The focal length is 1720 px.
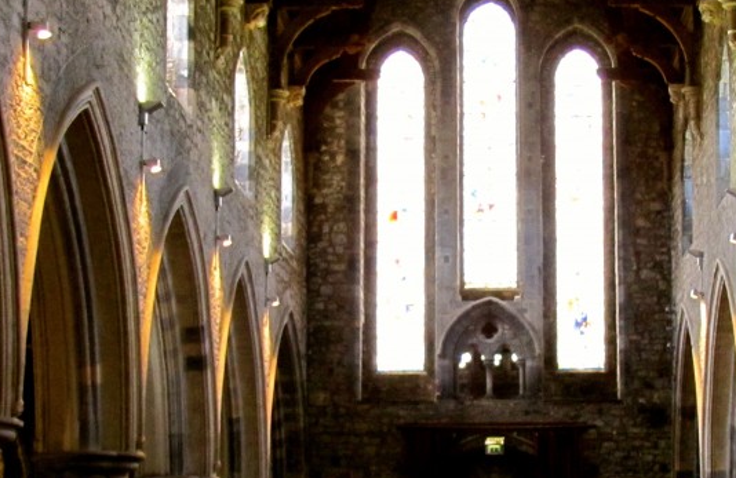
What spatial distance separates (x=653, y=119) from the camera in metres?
32.3

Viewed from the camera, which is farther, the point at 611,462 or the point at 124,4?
the point at 611,462

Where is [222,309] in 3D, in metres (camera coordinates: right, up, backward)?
(-2.09, -1.01, -24.85)

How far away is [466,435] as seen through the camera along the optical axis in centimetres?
3197

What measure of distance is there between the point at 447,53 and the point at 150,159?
45.4 feet

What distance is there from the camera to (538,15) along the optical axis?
32807mm

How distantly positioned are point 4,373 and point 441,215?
18.2 m

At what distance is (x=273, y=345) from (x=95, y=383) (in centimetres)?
1062

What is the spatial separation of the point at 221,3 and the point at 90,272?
24.9 feet

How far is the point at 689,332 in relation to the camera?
29.5 meters

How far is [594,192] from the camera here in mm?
32421

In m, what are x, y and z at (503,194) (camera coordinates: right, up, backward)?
(2.57, 0.84, -32.51)

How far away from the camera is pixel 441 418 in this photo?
31.8 meters

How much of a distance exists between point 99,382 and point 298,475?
44.0 ft

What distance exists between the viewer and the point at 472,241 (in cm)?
3252

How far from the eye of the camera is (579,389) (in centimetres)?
3173

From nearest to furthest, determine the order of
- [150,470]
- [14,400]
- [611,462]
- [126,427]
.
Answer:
[14,400], [126,427], [150,470], [611,462]

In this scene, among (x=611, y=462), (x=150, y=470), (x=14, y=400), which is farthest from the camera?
(x=611, y=462)

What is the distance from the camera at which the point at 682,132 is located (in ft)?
102

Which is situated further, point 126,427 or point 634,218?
point 634,218

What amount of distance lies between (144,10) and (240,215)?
6438 millimetres

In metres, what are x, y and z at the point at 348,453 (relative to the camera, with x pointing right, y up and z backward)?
(-0.37, -4.00, -31.89)

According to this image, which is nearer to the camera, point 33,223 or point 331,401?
point 33,223
